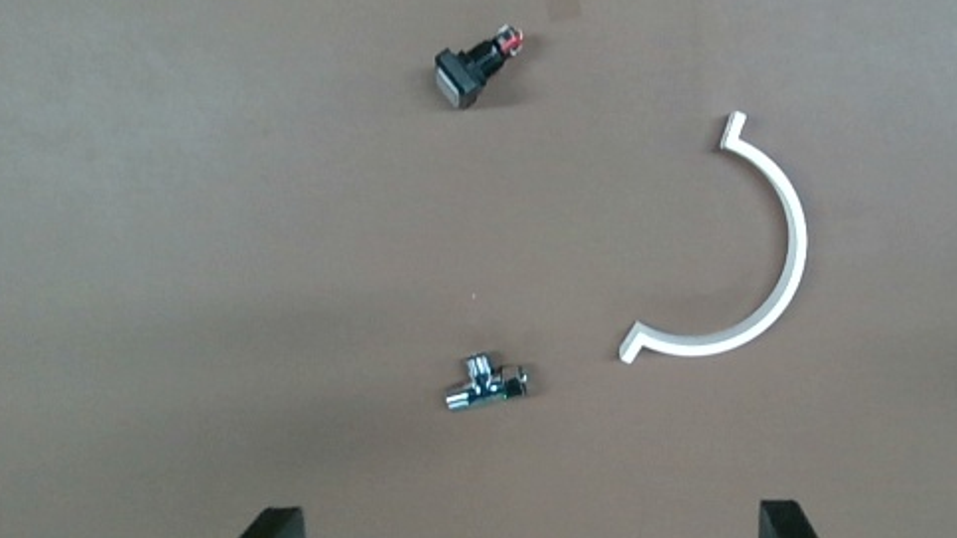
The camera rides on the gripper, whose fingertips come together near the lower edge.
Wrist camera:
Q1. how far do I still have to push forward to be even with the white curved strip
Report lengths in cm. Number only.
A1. 38.8

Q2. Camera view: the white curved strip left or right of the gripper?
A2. right

